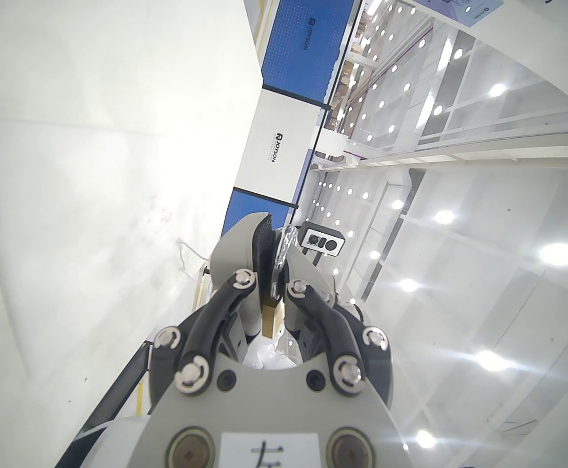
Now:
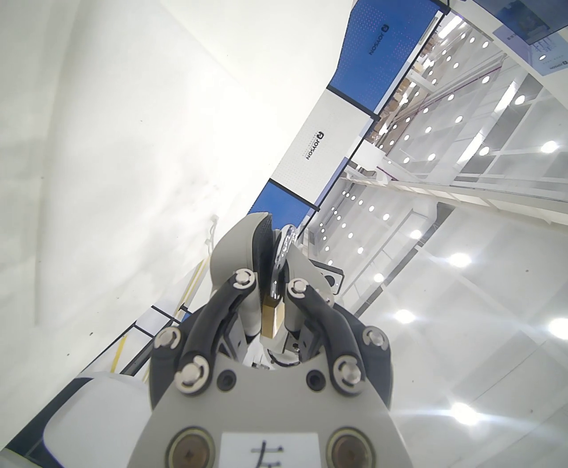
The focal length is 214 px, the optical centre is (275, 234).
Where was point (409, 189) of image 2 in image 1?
[379, 163]
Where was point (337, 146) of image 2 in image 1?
[298, 142]
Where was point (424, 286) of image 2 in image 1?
[418, 251]
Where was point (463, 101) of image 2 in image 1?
[407, 69]
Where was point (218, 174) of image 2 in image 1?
[163, 209]
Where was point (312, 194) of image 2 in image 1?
[287, 193]
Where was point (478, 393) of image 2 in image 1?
[498, 338]
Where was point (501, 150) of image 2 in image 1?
[453, 105]
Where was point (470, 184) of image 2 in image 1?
[434, 144]
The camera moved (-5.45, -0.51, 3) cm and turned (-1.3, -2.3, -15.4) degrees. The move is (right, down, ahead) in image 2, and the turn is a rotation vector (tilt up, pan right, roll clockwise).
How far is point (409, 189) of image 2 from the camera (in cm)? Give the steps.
Same point in image 1: (379, 163)
Lens distortion: small
Without the rotation = (379, 163) rotated by (1.3, 2.3, 15.4) degrees = (407, 188)
Parallax in x = 407 - 409 = -2 px, too small to triangulate
Estimated depth ~ 579.2 cm
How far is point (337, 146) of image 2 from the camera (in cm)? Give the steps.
Same point in image 1: (298, 142)
Lens distortion: small
Without the rotation = (298, 142) rotated by (1.3, 2.3, 15.4) degrees = (332, 146)
Parallax in x = 332 - 337 = -5 px, too small to triangulate
Estimated depth ~ 267.0 cm
